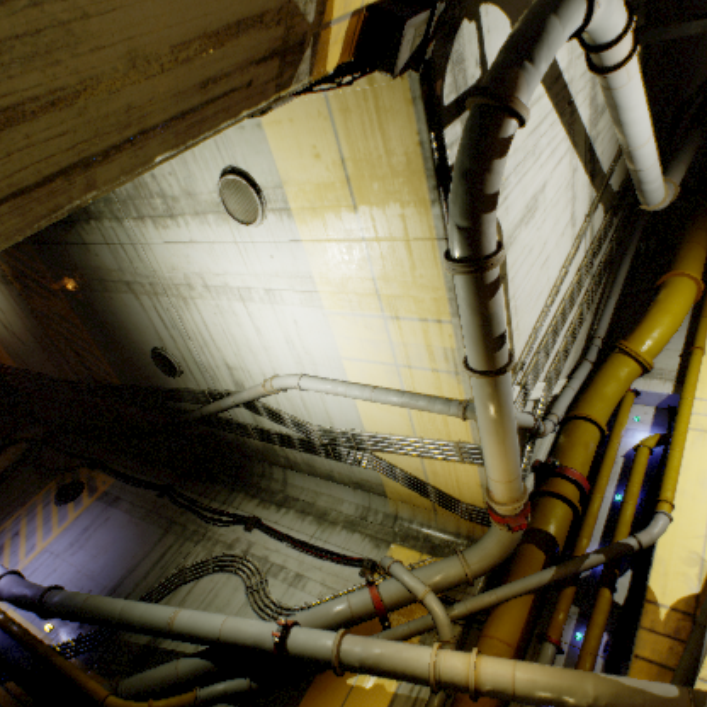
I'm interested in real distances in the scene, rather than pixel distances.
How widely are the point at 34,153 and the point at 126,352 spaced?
1114cm

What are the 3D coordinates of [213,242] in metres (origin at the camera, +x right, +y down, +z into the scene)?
(-2.24, -1.75, 8.81)

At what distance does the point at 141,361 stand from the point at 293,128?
7.84 metres

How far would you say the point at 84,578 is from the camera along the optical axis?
11.6 metres

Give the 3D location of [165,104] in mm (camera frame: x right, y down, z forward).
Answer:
(-1016, -1332, 3031)

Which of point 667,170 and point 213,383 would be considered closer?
point 213,383

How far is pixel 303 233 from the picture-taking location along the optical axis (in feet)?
25.3

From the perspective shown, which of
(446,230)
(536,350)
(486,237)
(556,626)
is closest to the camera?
(486,237)

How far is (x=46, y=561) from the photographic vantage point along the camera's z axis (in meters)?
12.4

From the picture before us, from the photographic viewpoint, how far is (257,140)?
7.17 m

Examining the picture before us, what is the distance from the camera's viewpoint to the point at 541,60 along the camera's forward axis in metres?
5.45

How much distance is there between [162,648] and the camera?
9719 mm

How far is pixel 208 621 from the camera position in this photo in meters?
8.56

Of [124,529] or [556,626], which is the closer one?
[556,626]

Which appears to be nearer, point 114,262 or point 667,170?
point 114,262

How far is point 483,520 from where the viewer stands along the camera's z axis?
9389 millimetres

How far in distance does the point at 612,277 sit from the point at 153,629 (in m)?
14.1

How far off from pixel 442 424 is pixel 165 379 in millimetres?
7117

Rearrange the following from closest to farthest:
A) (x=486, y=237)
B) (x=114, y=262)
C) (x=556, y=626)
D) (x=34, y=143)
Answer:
(x=34, y=143) < (x=486, y=237) < (x=556, y=626) < (x=114, y=262)

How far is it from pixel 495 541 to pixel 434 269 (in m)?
4.63

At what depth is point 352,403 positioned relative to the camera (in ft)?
31.1

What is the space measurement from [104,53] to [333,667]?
7.76 meters

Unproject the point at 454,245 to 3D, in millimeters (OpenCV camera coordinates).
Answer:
(1083, -1136, 5948)
